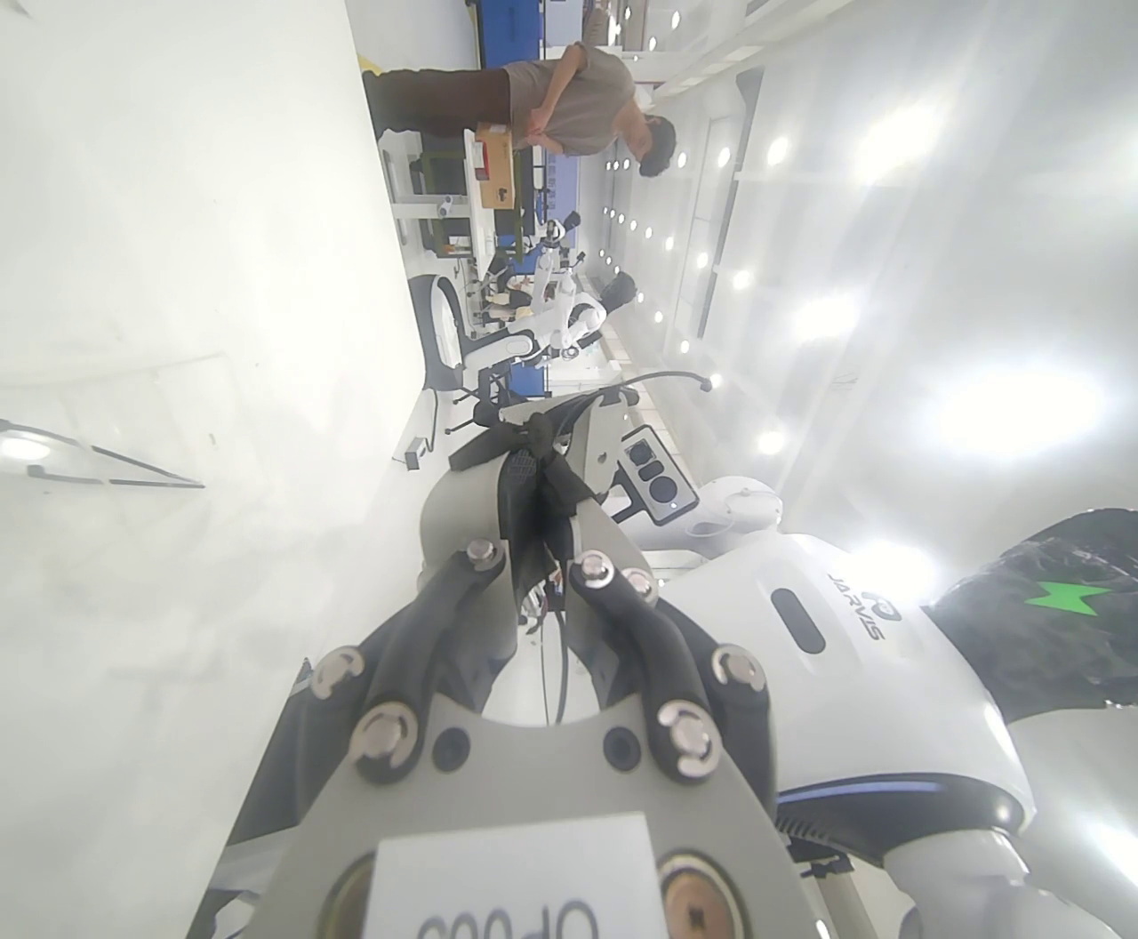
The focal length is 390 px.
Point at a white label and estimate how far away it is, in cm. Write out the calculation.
Location: (582, 878)
Endpoints: (373, 876), (656, 876)
Size in the image = 656 − 373 = 283 px
Actual size ≈ 3.5 cm
Distance from the camera = focal length × actual size ÷ size in the image = 390 × 3.5 ÷ 283 = 4.8 cm
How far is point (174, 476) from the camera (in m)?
0.242
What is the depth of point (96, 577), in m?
0.197
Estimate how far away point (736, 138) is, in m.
5.111
